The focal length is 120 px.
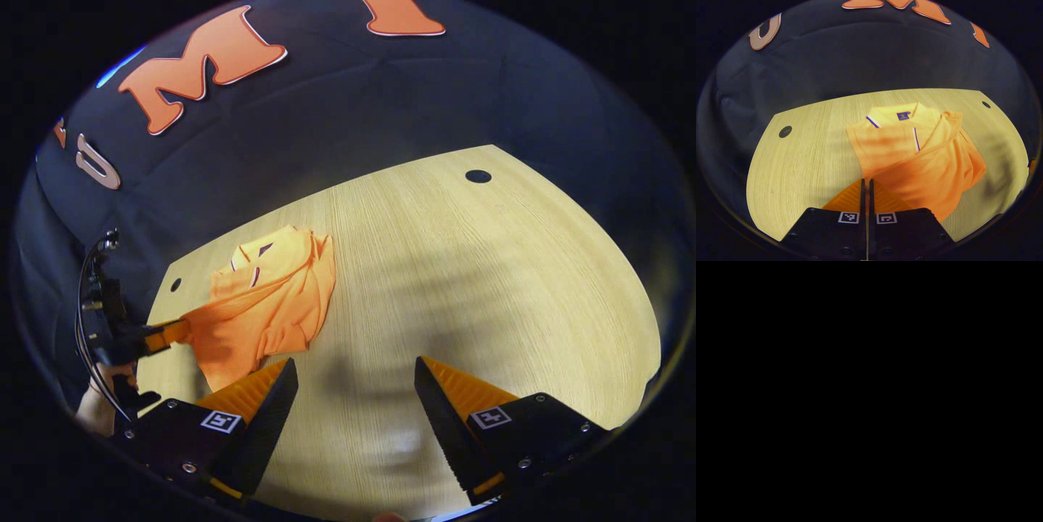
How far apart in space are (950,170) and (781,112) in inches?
24.47

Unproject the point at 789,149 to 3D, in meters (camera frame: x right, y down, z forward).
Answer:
(-0.229, 0.061, 0.271)

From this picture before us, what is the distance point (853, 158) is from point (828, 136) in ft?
0.343

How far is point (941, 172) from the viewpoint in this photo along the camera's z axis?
181 millimetres

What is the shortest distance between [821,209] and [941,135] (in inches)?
11.13

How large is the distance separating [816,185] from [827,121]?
21.7 cm

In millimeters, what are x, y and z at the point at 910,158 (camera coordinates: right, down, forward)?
(81, 63, 210)

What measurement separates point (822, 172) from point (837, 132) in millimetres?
123

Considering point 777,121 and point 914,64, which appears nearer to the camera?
point 914,64

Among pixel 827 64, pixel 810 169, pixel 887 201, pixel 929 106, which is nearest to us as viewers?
pixel 887 201

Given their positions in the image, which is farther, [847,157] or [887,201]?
[847,157]

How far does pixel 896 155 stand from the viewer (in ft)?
0.741

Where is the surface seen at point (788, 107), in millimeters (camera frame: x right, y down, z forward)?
(-341, -113, 390)

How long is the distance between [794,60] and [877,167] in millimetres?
417

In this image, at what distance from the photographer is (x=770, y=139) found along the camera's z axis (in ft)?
1.023

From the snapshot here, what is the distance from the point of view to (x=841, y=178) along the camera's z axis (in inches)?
8.18

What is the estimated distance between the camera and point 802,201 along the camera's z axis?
0.167 m

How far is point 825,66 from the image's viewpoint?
287 mm

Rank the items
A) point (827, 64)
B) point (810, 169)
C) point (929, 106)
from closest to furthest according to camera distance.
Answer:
point (810, 169) < point (827, 64) < point (929, 106)

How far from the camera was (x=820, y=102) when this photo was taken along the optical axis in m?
0.417

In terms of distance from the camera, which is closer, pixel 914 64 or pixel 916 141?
pixel 916 141

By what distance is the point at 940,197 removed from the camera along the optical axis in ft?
0.471

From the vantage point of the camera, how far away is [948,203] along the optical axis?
0.427 ft
